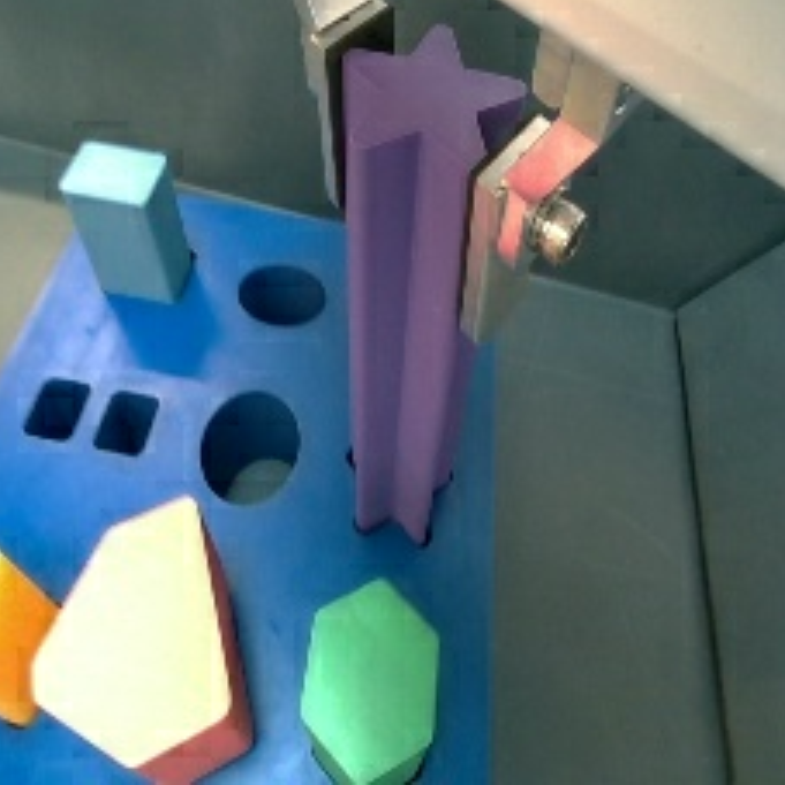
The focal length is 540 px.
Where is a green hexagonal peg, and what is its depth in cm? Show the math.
Pixel: (375, 679)
Edge pixels: (306, 681), (437, 681)
Apparent size = 437 − 306 = 131 px
Physical size ≈ 3.7 cm
Distance = focal length × physical size / apparent size = 540 × 3.7 / 131 = 15.3 cm
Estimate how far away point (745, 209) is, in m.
0.314
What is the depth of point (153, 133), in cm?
37.8
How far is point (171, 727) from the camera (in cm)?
14.3
